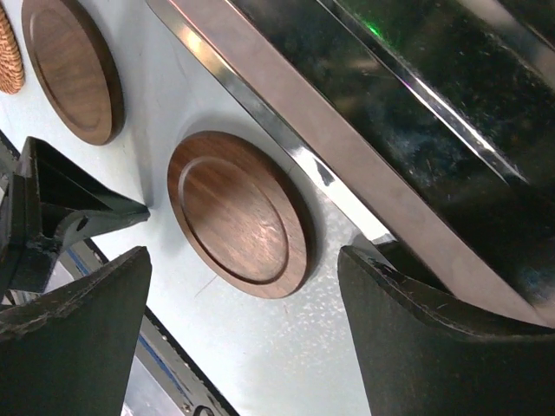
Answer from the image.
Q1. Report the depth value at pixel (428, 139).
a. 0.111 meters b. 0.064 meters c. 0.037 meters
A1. a.

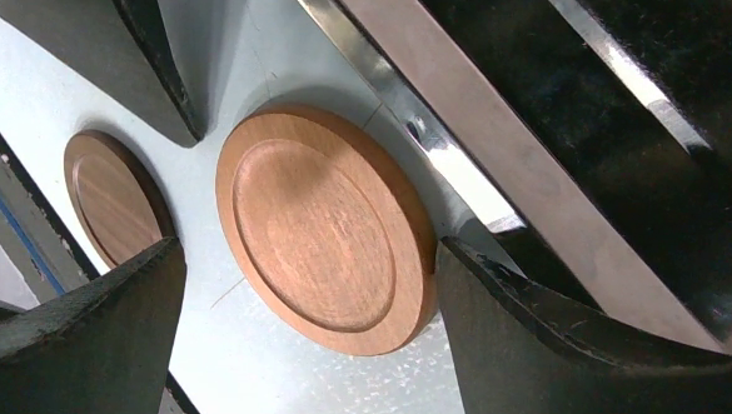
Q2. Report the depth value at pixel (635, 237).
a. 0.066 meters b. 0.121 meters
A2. b.

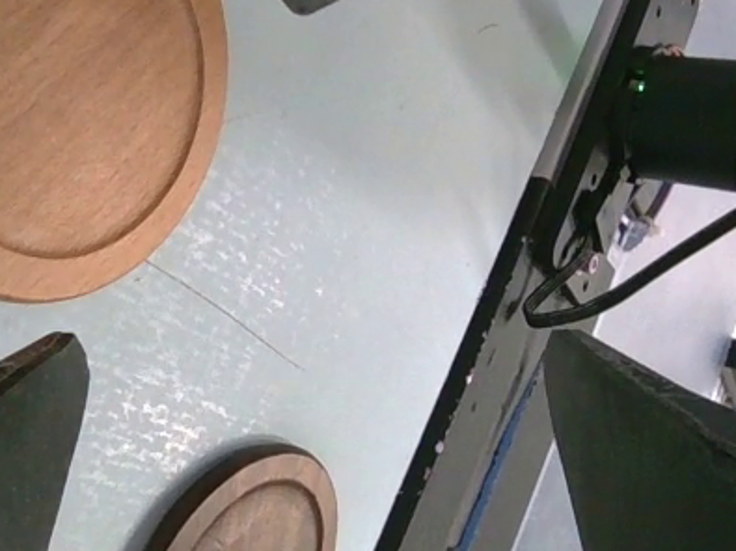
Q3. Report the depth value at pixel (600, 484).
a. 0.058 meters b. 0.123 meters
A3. b.

